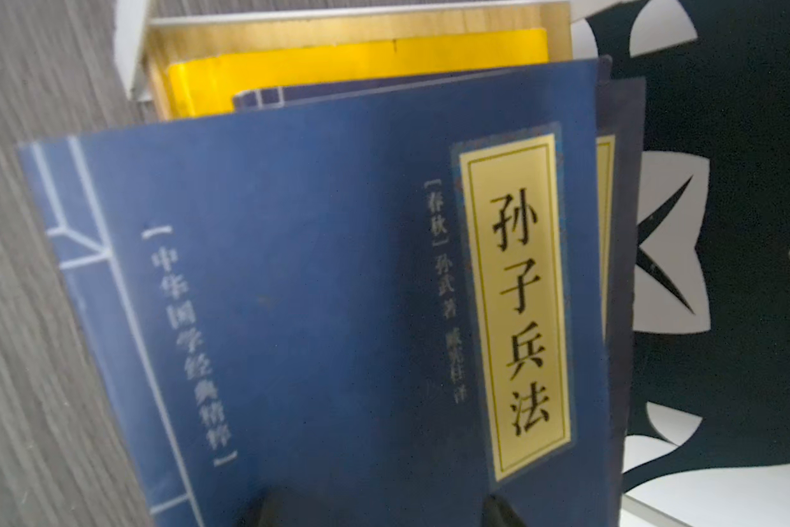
Query: If the frame were rotated by one half-turn, where would the navy book at column 331, row 269 sit relative to the yellow book at column 204, row 83, right or left?
Options: left | right
Result: left
Query: Suppose the yellow book at column 204, row 83 is centered in the frame; which way should the camera turn to center the navy book at column 331, row 269 instead, left or right?
Options: right | left
Result: right
